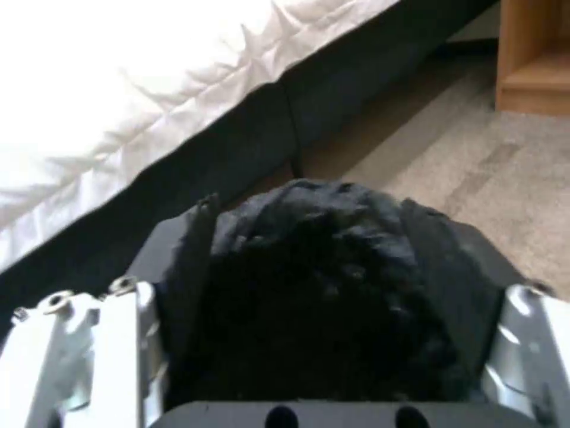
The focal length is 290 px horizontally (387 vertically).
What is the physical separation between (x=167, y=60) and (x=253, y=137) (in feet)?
0.664

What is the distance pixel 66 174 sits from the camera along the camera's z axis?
0.375 metres

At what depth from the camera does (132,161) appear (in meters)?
0.423

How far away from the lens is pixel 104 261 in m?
0.479

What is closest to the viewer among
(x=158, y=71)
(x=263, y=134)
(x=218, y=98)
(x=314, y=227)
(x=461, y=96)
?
(x=314, y=227)

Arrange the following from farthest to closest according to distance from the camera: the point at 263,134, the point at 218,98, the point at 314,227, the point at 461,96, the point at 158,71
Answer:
the point at 461,96, the point at 263,134, the point at 218,98, the point at 158,71, the point at 314,227

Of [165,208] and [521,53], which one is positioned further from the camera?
[521,53]

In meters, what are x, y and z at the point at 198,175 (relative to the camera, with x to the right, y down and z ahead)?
(-0.163, -0.055, 0.533)

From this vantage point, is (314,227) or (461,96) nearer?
(314,227)

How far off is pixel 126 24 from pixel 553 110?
0.986 meters

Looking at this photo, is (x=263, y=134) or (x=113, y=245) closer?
(x=113, y=245)

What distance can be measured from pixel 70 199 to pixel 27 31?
6.09 inches

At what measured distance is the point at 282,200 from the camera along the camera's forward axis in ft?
0.638

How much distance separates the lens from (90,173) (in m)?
0.393

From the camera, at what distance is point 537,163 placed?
0.656m

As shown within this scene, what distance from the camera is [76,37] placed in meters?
0.349

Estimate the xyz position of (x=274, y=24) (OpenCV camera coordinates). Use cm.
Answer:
(-1.9, -23.7, 47.9)

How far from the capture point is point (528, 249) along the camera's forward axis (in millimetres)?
517

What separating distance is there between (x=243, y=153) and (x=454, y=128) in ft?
2.215

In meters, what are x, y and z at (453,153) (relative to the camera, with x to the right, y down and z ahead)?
(0.460, -0.127, 0.790)

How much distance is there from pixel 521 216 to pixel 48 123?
2.611 ft

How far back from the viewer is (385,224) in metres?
0.174

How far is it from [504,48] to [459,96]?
0.208m
